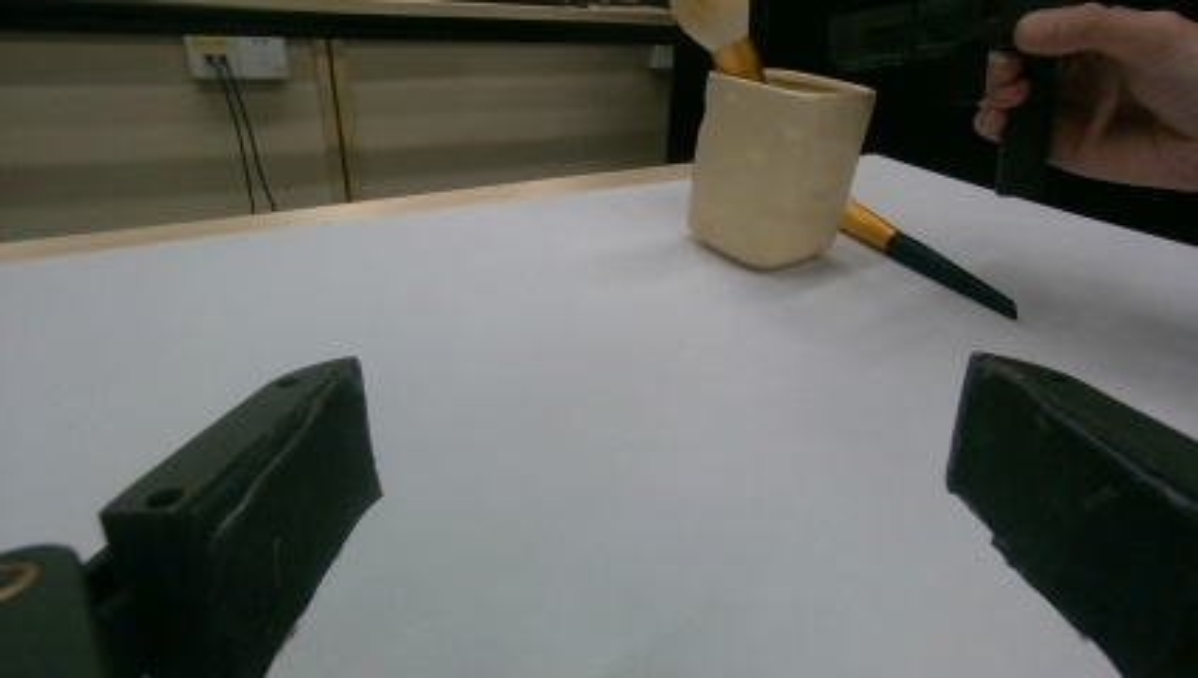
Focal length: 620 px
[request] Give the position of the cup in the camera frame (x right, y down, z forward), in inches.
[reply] [4.0, -4.7, 13.4]
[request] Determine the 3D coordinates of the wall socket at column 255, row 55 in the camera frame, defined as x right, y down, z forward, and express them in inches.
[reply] [-27.2, -22.5, 48.1]
